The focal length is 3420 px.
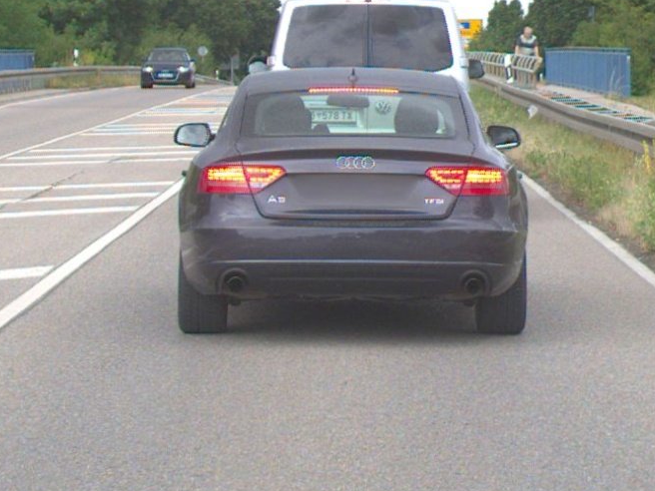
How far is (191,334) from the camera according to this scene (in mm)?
17911

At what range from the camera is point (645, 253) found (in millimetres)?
24807

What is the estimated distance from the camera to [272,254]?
17.0 metres

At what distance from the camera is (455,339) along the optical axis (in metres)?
17.5

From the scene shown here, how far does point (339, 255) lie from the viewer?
16.9 meters

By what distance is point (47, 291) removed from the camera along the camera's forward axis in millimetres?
20660

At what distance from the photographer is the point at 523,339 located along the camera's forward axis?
17.5m

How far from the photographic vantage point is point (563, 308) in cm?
1958

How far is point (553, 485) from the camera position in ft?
39.1

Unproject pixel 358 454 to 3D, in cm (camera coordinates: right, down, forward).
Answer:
(12, 77, 1269)
